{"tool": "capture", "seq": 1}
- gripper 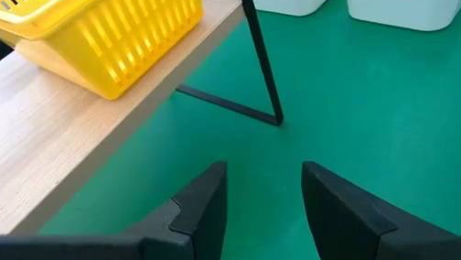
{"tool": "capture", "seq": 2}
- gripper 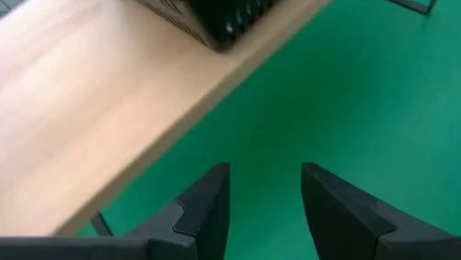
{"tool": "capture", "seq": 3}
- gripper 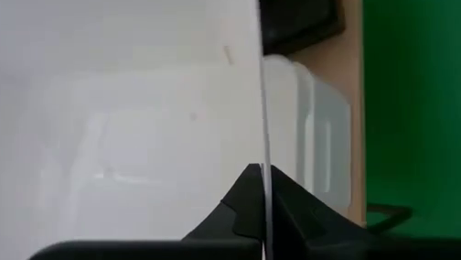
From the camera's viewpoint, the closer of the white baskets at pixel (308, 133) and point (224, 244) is point (224, 244).
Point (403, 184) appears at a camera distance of 36.6 cm.
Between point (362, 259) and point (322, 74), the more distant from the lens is point (322, 74).
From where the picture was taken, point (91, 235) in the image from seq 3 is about 18.4 cm away.
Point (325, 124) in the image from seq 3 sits 20.6 cm from the camera.
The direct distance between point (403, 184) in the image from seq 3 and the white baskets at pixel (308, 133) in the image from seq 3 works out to 25.4 cm.
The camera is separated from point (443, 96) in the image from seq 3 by 34.0 cm.
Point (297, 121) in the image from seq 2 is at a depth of 29.6 cm.
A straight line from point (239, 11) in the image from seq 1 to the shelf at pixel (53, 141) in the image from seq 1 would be 15.1 cm long.
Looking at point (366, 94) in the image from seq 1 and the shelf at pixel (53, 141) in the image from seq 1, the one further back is point (366, 94) in the image from seq 1.
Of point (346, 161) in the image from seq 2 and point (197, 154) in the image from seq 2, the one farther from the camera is point (197, 154) in the image from seq 2.
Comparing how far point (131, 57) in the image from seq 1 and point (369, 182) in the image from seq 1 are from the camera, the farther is point (369, 182) in the image from seq 1.
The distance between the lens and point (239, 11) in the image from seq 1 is 21.7 cm.
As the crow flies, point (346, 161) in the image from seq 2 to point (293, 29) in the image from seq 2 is 14.7 cm.
